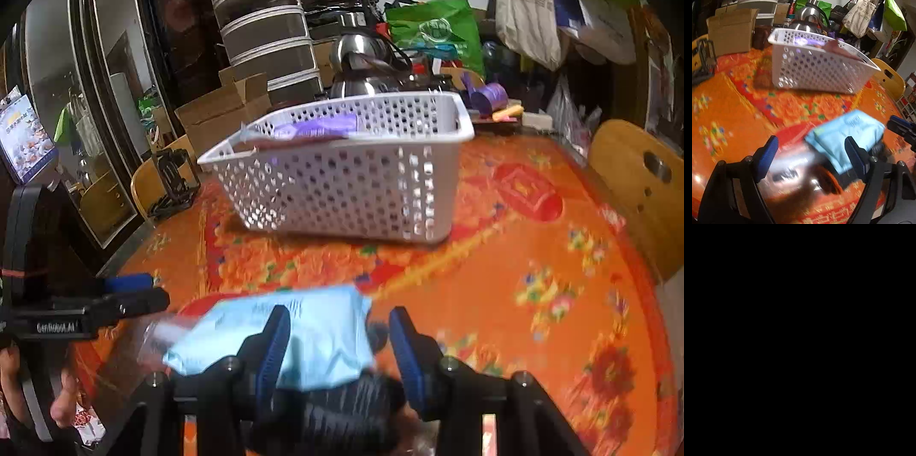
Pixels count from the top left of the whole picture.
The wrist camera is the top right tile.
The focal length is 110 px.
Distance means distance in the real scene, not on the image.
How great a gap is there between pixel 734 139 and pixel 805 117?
15.4 centimetres

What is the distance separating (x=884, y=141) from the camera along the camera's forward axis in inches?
9.20

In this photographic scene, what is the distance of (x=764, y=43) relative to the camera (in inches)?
14.84

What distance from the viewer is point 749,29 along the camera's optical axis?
11.07 inches

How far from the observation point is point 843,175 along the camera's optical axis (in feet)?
0.43

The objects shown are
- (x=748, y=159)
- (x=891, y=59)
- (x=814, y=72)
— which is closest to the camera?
(x=748, y=159)

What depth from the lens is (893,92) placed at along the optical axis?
585 millimetres

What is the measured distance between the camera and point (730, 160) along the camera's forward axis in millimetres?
135

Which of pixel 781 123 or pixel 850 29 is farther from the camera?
pixel 850 29

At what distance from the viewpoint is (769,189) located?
0.12m

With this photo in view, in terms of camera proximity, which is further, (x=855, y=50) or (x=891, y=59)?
(x=891, y=59)

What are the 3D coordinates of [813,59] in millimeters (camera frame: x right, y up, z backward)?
(18, 103, -189)

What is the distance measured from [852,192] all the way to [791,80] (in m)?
0.27

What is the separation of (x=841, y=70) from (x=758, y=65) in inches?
10.41

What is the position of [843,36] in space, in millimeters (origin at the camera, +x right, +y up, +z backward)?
(430, 859, -909)

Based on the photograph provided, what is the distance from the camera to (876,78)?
1.736 feet

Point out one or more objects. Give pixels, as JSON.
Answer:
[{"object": "clear plastic bag", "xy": [790, 165]}]

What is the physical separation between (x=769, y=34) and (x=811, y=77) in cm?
34.8
